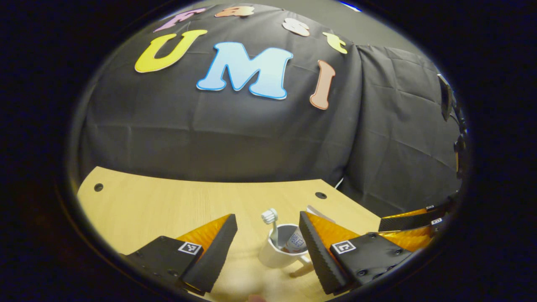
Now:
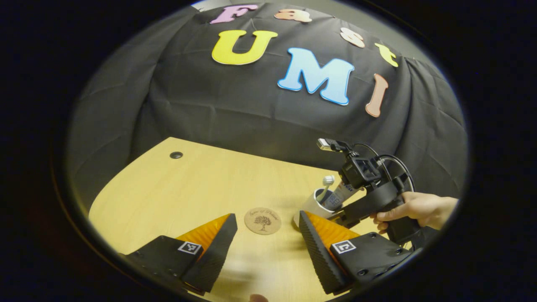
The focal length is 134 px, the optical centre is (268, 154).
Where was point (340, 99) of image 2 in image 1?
[276, 93]
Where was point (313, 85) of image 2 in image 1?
[240, 80]
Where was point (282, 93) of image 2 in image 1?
[202, 96]
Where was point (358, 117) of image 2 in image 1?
[302, 112]
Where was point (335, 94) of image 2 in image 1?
[269, 87]
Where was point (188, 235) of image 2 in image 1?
on the gripper
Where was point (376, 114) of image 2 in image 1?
[324, 106]
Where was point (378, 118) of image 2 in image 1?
[326, 111]
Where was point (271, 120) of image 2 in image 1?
[190, 132]
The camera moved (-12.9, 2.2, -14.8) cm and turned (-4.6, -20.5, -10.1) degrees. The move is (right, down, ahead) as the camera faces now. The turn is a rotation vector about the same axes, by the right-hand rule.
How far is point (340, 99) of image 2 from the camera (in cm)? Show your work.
In image 1: (276, 93)
Lens distortion: too large to triangulate
Depth ≈ 65.0 cm
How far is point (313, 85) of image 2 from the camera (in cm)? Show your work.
In image 1: (240, 80)
Lens distortion: too large to triangulate
Depth ≈ 64.1 cm
